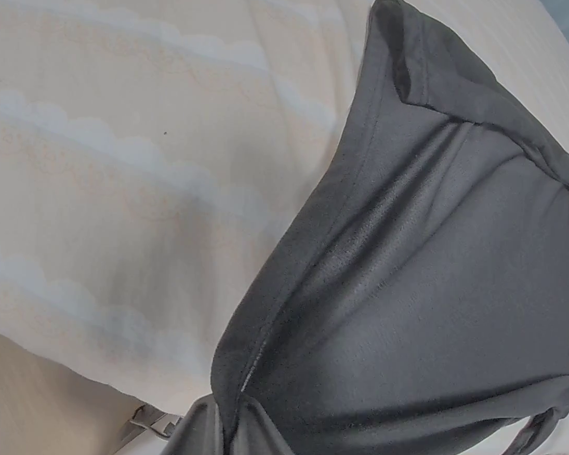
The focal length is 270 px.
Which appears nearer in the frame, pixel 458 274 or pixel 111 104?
pixel 111 104

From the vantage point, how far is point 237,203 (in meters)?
0.130

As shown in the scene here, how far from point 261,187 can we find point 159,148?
2.12 inches

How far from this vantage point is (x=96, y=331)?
0.100 m

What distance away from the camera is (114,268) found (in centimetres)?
10.5

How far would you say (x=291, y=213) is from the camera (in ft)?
0.455

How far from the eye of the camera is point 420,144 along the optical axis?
175 mm

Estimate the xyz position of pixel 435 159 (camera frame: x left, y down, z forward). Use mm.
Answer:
(-100, -46, 172)

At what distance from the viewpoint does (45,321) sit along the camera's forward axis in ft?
0.302

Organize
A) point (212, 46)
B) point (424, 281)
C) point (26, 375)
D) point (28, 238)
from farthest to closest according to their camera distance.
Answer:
1. point (26, 375)
2. point (424, 281)
3. point (212, 46)
4. point (28, 238)

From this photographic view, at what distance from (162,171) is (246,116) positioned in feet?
0.174

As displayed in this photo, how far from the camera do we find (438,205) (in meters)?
0.175

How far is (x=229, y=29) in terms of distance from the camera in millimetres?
142

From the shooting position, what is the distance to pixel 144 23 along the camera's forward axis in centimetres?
12.5

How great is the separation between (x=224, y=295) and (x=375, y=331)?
3.52 inches

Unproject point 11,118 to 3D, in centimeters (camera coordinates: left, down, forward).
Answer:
(13.6, -6.4, 9.1)

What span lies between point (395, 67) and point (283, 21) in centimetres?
8.2

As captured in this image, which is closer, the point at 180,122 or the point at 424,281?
the point at 180,122

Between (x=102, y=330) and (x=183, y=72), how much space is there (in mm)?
140

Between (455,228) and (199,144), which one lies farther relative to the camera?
(455,228)

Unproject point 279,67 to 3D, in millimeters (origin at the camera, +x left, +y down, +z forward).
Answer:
(0, -94, 150)

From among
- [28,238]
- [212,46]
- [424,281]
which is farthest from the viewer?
[424,281]

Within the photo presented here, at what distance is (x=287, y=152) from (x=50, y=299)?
14.0cm
